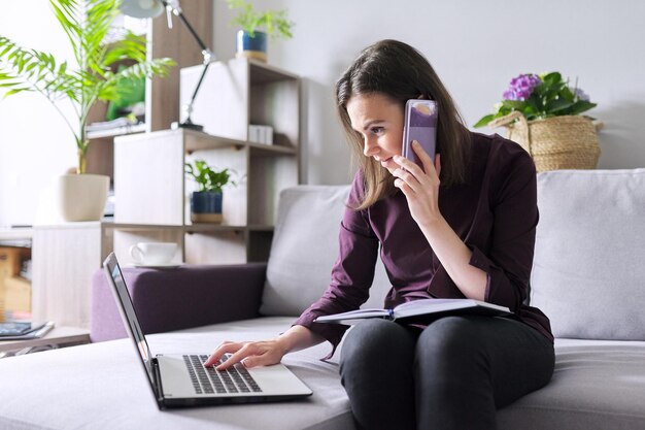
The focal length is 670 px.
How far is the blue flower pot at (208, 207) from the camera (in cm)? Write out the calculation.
Endpoints: (206, 190), (206, 223)
Real size ≈ 11.8 cm
Size in the image = 223 − 190 = 33 px
Distance = focal length × real size ÷ size in the image = 670 × 11.8 ÷ 33 = 239.6 cm
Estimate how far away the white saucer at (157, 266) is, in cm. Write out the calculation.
Endpoints: (134, 266), (181, 266)
Real size ≈ 13.2 cm
Size in the image = 181 − 134 = 47 px
Distance = focal length × real size ÷ size in the image = 670 × 13.2 ÷ 47 = 188.2 cm
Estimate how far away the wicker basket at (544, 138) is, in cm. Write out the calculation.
Endpoints: (488, 125), (598, 131)
Real size ≈ 32.1 cm
Size in the image = √((598 − 488)² + (131 − 125)²) = 110 px
Distance = focal length × real size ÷ size in the image = 670 × 32.1 ÷ 110 = 195.5 cm
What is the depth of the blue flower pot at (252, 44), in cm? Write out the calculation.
Endpoints: (259, 30), (259, 61)
Real size ≈ 12.2 cm
Size in the image = 61 − 30 = 31 px
Distance = focal length × real size ÷ size in the image = 670 × 12.2 ÷ 31 = 263.7 cm
